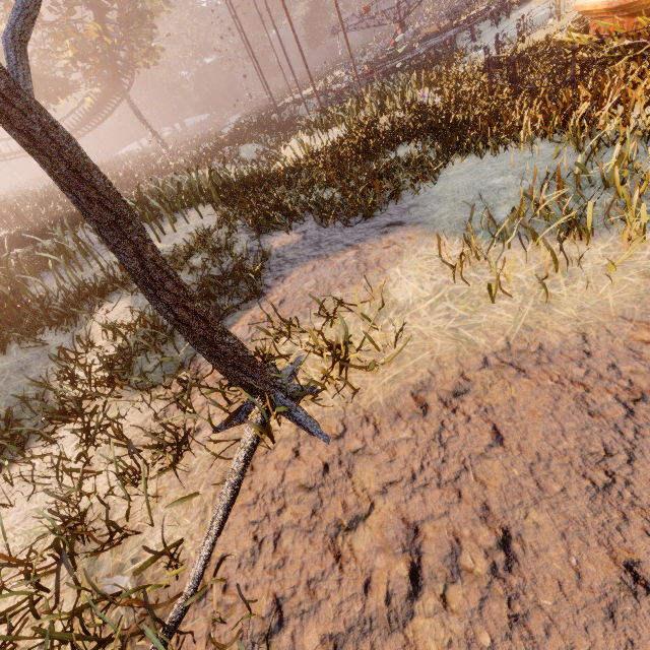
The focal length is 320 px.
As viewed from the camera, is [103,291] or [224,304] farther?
[103,291]

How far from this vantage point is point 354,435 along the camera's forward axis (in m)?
2.25

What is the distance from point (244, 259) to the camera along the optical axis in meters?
5.26

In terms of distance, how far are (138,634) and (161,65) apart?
80041 mm

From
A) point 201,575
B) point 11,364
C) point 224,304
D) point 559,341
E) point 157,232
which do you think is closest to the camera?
point 201,575

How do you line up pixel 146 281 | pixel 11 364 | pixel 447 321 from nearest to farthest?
pixel 146 281 → pixel 447 321 → pixel 11 364

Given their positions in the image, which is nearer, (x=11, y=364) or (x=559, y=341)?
(x=559, y=341)

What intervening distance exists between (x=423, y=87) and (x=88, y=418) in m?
18.6

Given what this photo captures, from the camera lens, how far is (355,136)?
10391 mm

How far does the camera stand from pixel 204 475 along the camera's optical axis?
2.44 m

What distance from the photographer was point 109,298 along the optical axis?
18.6ft

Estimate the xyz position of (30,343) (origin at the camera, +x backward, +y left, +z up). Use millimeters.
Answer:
(-5031, 4552, -291)

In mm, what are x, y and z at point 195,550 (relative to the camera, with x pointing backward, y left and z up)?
(-2043, 814, -1421)

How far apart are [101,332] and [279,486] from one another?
4049 mm

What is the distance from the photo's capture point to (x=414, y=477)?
1.90 m

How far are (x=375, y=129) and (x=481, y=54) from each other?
36.8 feet

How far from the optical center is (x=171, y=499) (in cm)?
238

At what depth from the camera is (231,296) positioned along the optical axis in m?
4.22

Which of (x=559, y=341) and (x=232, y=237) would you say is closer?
(x=559, y=341)

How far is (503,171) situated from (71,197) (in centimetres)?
455

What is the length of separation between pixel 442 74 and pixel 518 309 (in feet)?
58.4

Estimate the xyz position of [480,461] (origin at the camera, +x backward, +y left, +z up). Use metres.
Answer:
(-1.83, -0.88, -0.77)

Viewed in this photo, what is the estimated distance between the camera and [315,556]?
5.89 ft
